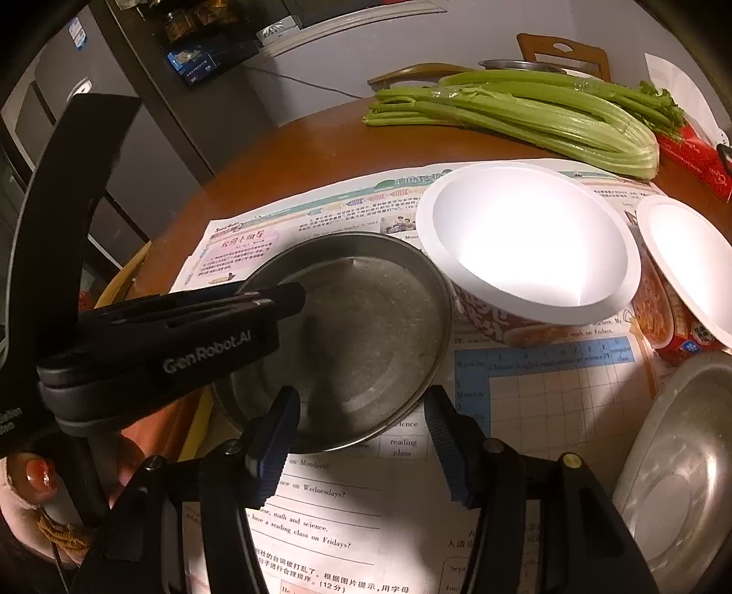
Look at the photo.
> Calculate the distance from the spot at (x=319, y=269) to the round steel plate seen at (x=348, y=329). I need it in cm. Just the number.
5.3
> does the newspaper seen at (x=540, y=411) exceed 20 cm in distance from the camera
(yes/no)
no
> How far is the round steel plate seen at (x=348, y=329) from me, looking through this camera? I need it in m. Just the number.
0.157
